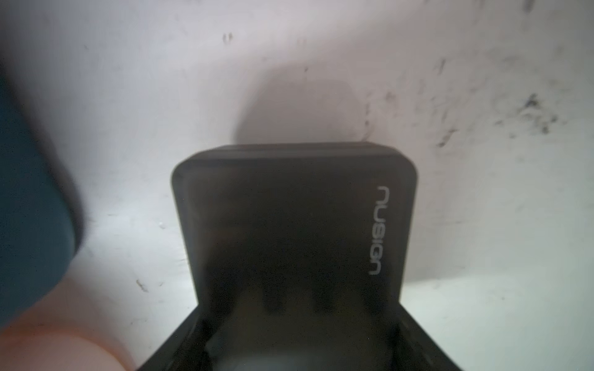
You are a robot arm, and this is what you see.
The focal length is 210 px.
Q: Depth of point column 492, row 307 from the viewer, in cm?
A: about 10.7 centimeters
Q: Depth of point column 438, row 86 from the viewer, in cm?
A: about 8.1 centimeters
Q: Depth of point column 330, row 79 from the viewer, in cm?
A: about 8.1 centimeters
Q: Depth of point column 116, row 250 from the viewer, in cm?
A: about 10.4 centimeters
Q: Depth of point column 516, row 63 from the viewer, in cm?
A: about 7.8 centimeters
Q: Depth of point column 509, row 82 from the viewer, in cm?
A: about 8.0 centimeters
